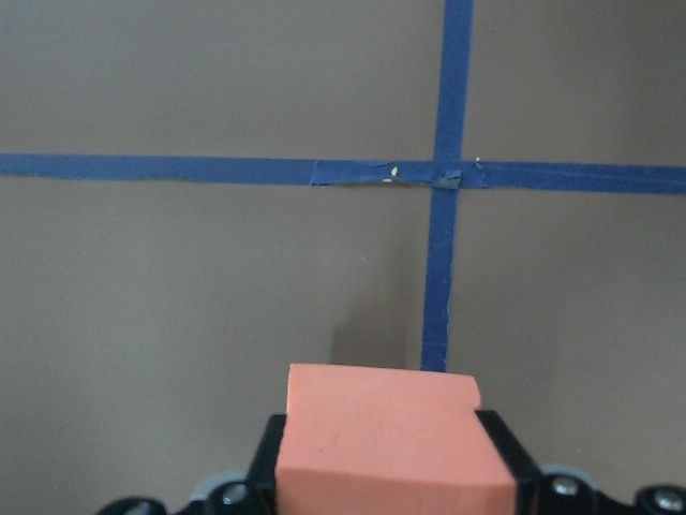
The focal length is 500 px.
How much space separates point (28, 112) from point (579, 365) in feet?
0.786

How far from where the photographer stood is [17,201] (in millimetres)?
205

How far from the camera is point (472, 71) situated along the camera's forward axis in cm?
18.1

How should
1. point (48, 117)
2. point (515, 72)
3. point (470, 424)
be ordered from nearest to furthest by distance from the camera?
point (470, 424) < point (515, 72) < point (48, 117)

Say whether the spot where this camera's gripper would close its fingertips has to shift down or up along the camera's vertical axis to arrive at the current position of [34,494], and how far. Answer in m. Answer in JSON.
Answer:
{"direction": "down", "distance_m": 0.047}

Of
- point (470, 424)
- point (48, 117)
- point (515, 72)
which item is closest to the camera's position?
point (470, 424)

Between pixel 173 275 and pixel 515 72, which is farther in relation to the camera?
pixel 173 275

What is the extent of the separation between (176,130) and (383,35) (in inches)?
3.43

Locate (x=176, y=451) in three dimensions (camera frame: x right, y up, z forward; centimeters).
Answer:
(-7.1, -8.1, 21.1)

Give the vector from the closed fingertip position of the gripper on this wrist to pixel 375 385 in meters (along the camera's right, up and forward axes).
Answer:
(-0.002, 0.017, 0.002)

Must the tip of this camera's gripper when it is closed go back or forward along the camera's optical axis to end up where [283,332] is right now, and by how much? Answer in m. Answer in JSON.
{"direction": "forward", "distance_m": 0.039}

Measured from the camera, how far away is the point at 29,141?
202 millimetres

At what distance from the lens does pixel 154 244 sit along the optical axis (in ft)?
0.660

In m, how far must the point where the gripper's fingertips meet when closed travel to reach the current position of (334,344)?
0.047

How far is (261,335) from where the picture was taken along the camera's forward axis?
7.90 inches

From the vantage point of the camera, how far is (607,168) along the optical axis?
18.0 cm

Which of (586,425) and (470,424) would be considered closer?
(470,424)

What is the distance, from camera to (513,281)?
0.617 feet

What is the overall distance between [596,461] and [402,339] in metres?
0.089

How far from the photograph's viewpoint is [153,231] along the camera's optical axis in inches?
7.90

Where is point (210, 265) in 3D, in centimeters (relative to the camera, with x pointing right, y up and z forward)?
(-5.4, -0.2, 20.0)

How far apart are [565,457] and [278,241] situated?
0.460ft

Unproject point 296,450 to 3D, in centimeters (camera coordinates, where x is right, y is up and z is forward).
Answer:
(-1.2, -4.8, 12.5)

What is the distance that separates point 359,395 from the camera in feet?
0.509

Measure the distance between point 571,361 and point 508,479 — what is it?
87mm

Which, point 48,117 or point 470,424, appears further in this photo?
point 48,117

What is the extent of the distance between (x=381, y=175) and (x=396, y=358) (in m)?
0.072
